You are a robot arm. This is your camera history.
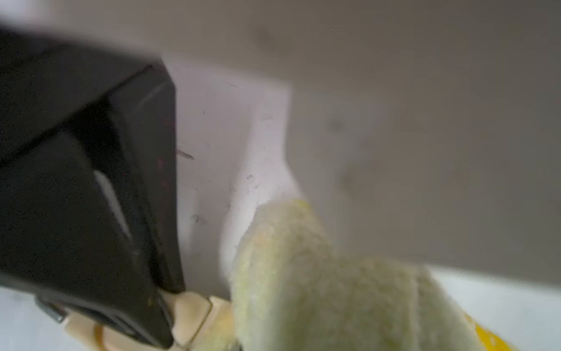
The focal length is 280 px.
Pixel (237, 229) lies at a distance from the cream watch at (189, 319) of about 4 centimeters.
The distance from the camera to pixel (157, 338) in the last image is 8 centimeters.
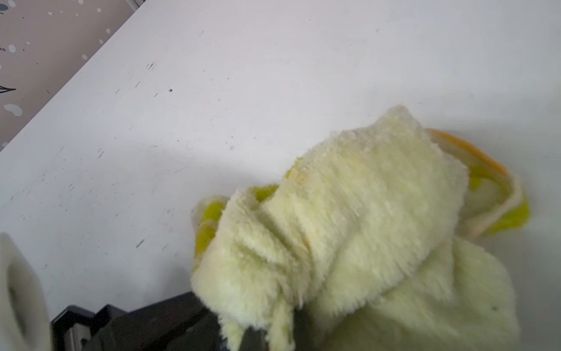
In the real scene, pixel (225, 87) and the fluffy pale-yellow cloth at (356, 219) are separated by 25 centimeters, point to point.
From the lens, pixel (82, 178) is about 33 centimeters away.
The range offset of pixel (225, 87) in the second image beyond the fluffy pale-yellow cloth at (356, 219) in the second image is 21 centimeters.
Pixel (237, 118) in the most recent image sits 27 centimeters from the camera.
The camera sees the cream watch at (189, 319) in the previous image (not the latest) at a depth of 9 centimeters.
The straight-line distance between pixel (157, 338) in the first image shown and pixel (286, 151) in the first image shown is 9 centimeters.
